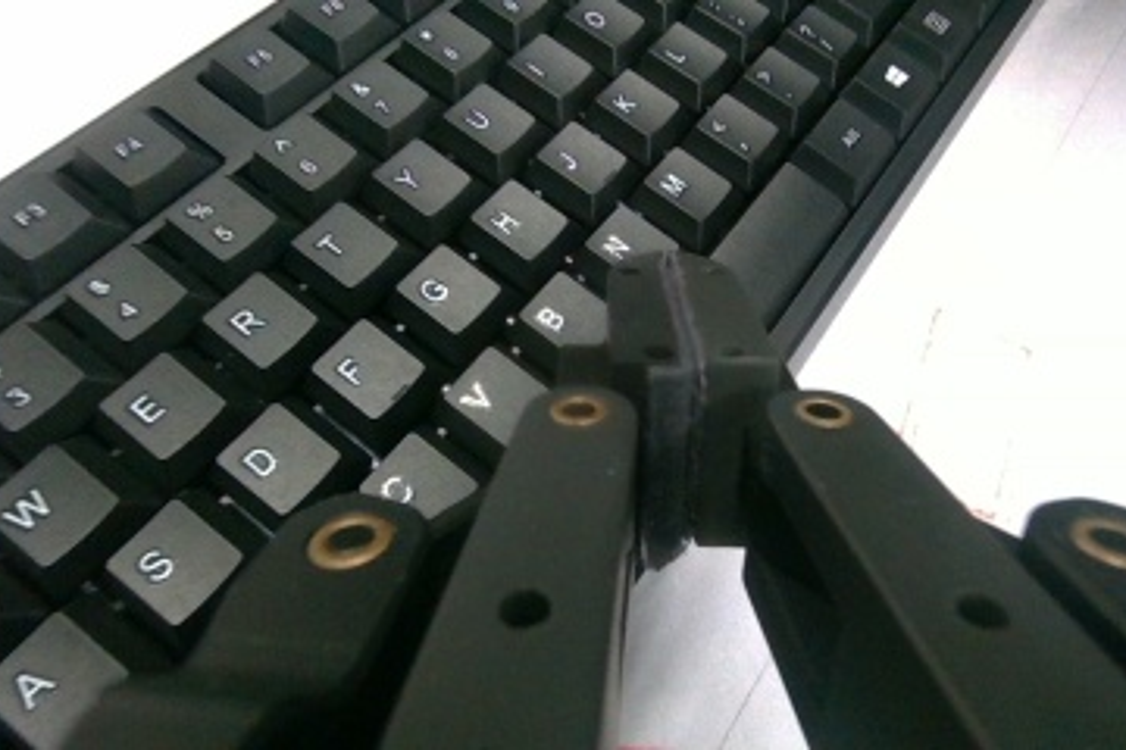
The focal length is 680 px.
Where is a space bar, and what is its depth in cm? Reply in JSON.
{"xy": [770, 251], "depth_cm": 13.0}
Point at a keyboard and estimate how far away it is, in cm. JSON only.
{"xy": [276, 276], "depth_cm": 11.5}
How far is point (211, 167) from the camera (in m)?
0.122
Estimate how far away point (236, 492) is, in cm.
10.0
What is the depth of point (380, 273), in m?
0.116
